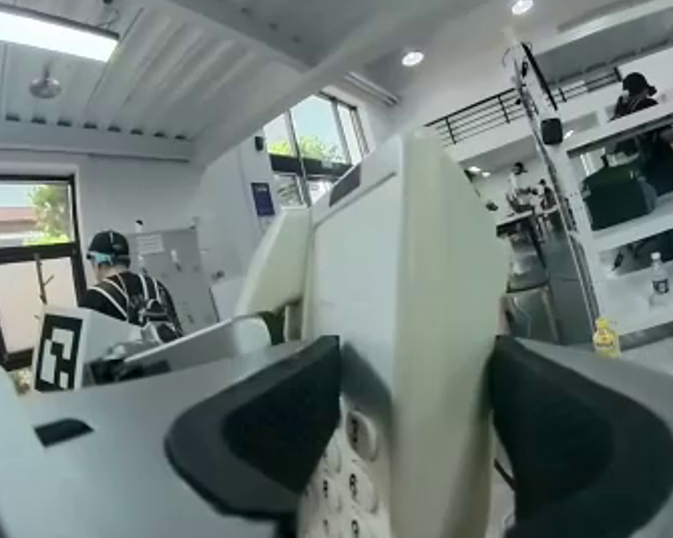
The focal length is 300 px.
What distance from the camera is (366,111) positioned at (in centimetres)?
691.5

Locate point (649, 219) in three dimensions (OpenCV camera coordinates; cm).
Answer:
(119.1, -11.6, 77.1)

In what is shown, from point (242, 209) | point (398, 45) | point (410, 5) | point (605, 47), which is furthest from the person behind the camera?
point (242, 209)

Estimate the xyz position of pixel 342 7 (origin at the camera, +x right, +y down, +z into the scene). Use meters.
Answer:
(-0.051, -1.779, 1.605)

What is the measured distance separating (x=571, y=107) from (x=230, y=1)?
6.295 meters

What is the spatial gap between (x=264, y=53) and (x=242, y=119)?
37.36 inches

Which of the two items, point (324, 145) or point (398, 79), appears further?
point (398, 79)

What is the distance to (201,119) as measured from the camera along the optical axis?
9.372 feet

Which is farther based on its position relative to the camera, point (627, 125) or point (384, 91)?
point (384, 91)

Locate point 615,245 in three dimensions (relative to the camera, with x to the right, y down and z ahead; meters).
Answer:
(1.014, -0.027, 0.825)

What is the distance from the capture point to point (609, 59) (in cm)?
93.2

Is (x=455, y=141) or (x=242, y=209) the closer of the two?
(x=242, y=209)

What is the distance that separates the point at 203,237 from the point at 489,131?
6110mm

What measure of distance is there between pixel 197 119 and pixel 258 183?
4.381 ft

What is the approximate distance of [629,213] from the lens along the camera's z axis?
899 millimetres

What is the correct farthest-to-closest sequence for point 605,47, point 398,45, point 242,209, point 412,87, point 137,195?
point 412,87 > point 242,209 > point 137,195 > point 398,45 > point 605,47

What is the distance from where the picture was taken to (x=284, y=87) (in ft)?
7.364

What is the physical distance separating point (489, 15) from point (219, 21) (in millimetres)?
6067

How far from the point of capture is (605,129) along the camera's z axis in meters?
0.752

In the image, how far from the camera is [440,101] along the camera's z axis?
6.297 meters

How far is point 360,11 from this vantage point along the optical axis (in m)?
1.659

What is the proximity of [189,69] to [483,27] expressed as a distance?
6.110 meters

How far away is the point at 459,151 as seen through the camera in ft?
20.811
